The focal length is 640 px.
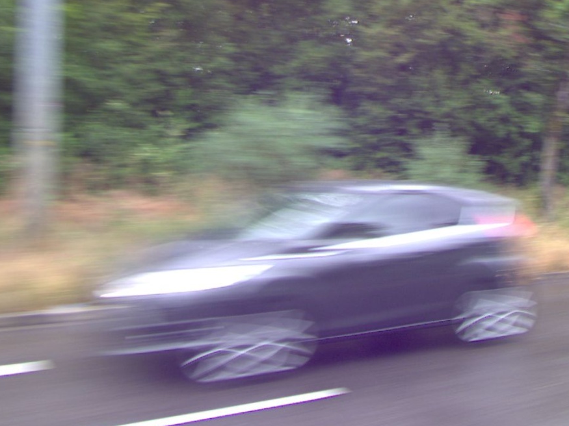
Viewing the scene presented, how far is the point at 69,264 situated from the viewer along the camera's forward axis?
6.93 metres

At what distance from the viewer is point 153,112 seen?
1859 cm

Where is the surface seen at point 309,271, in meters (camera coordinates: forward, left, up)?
(4.92, -0.20, -0.43)

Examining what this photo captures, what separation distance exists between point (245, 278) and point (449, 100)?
1439cm

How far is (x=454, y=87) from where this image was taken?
1910 cm

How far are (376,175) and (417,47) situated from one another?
12.0 ft

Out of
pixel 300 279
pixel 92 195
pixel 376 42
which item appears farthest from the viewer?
pixel 376 42

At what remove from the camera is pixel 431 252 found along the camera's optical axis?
18.3 ft

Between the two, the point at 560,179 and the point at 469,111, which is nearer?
the point at 469,111

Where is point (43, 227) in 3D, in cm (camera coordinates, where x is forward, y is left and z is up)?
(824, 299, -16)

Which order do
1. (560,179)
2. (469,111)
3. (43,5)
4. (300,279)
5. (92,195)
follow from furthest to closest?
(560,179), (469,111), (92,195), (43,5), (300,279)

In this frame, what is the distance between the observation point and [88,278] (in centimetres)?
725

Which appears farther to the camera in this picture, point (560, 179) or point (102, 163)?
point (560, 179)

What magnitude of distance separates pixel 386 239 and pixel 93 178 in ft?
34.1

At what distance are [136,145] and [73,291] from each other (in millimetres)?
8672

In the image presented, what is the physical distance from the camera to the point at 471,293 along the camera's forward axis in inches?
225

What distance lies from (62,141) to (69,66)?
173 cm

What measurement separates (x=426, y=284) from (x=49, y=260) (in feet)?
15.0

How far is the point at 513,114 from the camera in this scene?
19.6 meters

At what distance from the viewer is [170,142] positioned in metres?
15.1

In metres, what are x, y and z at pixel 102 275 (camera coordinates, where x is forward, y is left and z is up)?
(7.27, 1.99, -0.66)

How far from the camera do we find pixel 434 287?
5601 mm

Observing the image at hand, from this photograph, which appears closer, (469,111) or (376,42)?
(376,42)
